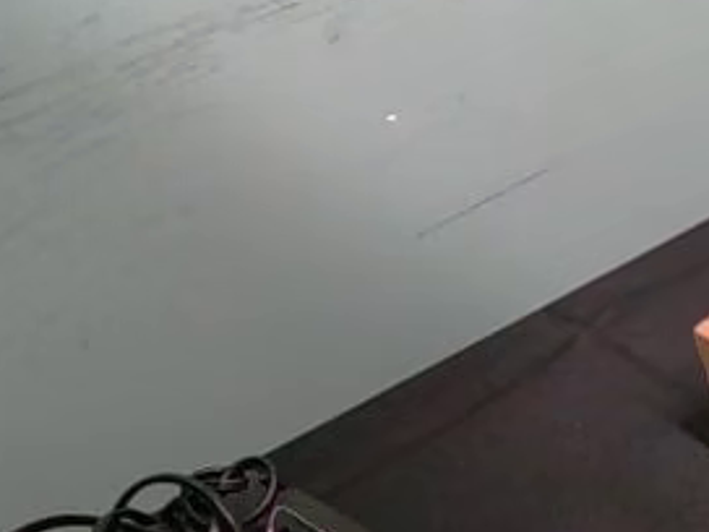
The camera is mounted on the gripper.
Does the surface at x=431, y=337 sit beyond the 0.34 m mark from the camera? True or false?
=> True.
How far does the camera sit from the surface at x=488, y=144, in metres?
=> 0.753 m.
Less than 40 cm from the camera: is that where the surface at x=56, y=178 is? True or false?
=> False.
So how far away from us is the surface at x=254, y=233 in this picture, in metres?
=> 0.722 m.
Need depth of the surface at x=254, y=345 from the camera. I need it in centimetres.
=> 74.7 cm.
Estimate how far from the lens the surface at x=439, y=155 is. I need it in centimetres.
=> 74.5 cm.
